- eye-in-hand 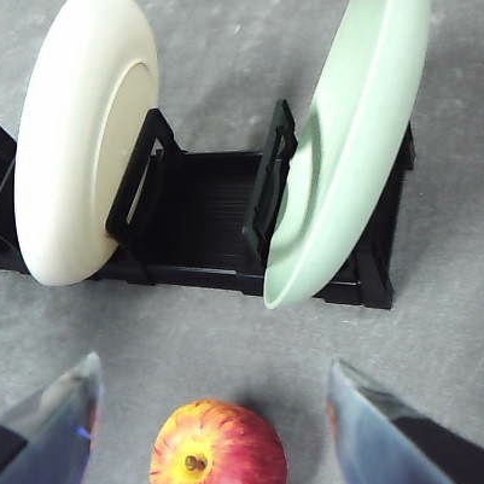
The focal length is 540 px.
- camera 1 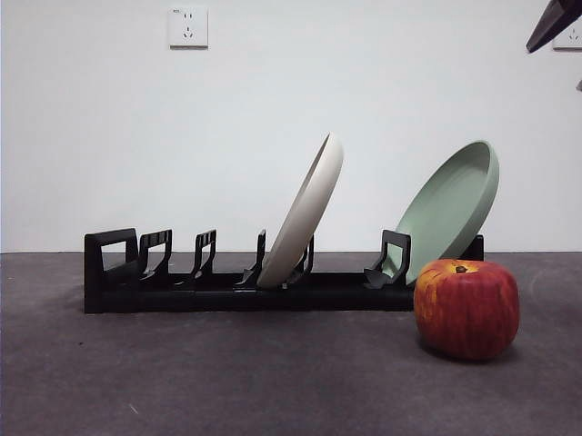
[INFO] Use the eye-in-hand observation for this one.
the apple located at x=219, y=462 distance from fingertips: 15 cm.
